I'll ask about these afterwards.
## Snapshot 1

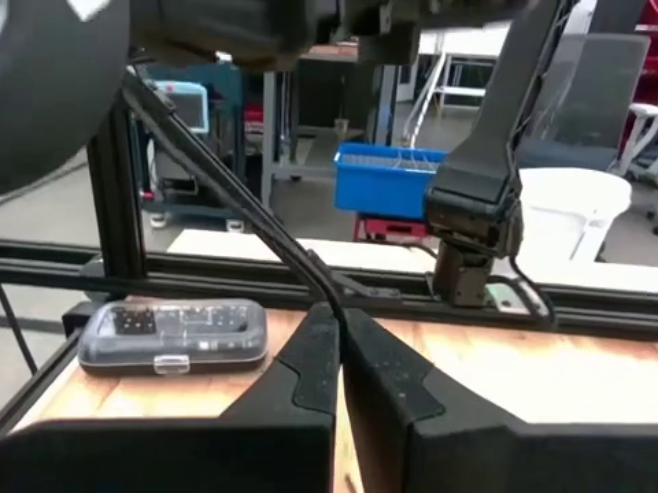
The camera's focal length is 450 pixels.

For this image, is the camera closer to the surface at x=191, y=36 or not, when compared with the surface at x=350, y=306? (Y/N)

Y

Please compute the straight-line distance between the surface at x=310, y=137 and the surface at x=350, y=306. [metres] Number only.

2.82

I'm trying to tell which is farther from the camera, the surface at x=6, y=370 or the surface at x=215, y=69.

surface at x=215, y=69

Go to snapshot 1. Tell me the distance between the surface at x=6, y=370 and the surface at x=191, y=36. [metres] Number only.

1.64

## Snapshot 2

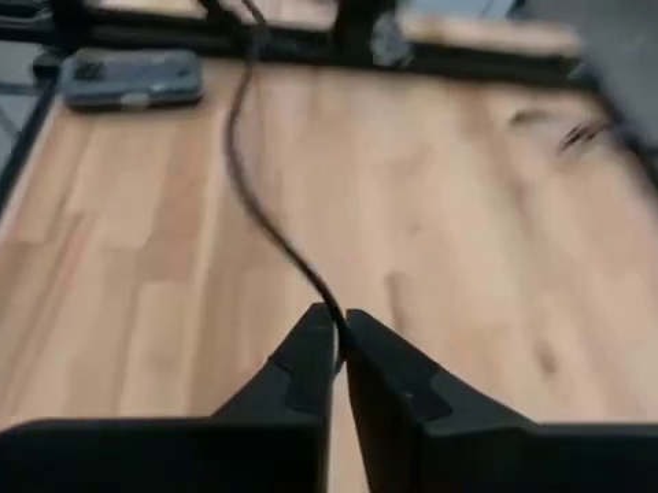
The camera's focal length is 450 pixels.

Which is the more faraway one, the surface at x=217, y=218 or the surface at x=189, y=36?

surface at x=189, y=36

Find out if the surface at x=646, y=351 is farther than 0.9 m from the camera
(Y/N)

N

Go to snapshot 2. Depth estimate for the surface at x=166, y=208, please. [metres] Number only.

0.43

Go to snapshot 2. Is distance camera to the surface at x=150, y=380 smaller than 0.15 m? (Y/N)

N

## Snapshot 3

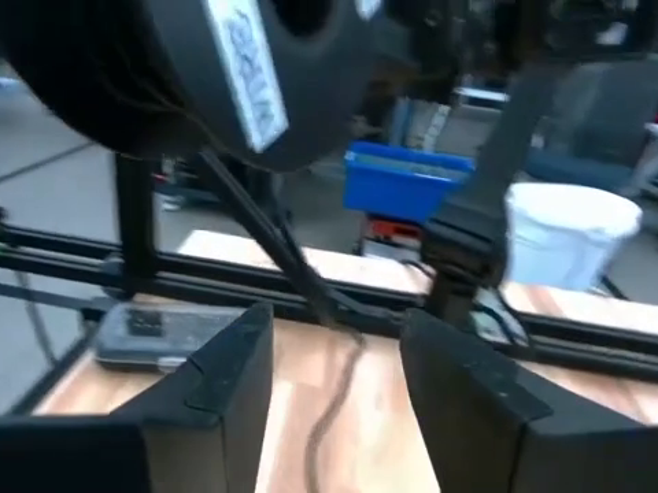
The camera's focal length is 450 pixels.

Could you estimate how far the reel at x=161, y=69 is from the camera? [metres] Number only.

0.05

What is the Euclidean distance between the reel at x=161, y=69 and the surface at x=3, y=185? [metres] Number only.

3.08

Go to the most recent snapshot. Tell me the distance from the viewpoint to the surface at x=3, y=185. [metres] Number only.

2.46

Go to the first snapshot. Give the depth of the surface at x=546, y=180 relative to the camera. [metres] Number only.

1.57

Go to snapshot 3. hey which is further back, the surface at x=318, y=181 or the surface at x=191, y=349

surface at x=318, y=181

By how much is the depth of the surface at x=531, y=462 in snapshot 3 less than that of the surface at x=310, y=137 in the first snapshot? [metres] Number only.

3.10

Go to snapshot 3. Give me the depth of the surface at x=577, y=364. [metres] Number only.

0.50

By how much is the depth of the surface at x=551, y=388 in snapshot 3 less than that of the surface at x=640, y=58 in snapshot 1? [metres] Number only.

2.27

